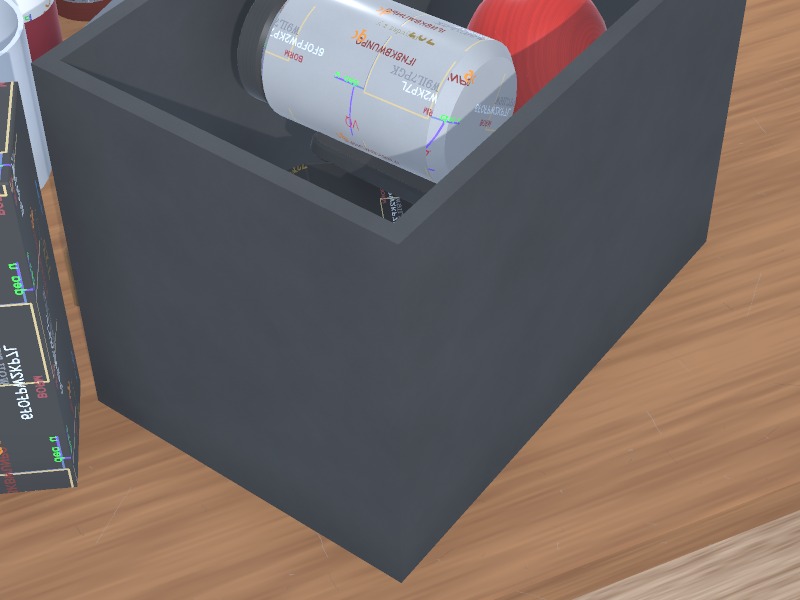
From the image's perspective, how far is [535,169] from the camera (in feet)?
2.346

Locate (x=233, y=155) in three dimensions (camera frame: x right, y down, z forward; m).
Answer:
(-0.068, -0.059, 0.676)

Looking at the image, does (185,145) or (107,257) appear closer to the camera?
(185,145)

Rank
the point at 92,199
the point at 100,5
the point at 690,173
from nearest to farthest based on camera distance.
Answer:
the point at 92,199
the point at 690,173
the point at 100,5

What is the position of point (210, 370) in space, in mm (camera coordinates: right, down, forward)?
(-90, 33, 784)

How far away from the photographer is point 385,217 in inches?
31.51

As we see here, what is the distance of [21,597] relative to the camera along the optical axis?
2.580 feet

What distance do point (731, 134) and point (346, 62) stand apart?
362 millimetres

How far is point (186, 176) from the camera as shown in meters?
0.699

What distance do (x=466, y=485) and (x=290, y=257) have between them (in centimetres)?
18.0

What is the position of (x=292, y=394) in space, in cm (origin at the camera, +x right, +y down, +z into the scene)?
(-4.9, 4.3, 75.1)

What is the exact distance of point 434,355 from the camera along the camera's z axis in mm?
710

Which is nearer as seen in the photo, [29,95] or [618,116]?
[618,116]

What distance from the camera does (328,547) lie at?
2.646ft

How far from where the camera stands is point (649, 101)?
2.601 feet

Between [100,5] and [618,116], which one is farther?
[100,5]

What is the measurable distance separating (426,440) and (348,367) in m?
0.059

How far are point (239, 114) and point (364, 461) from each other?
0.698 feet

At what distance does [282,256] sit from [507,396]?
16.5 cm

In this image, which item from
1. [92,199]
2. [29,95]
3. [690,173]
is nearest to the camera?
[92,199]

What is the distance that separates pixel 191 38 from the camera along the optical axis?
795 mm

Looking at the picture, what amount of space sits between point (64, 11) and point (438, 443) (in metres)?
0.515

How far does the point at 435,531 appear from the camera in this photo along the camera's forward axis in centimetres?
79.9
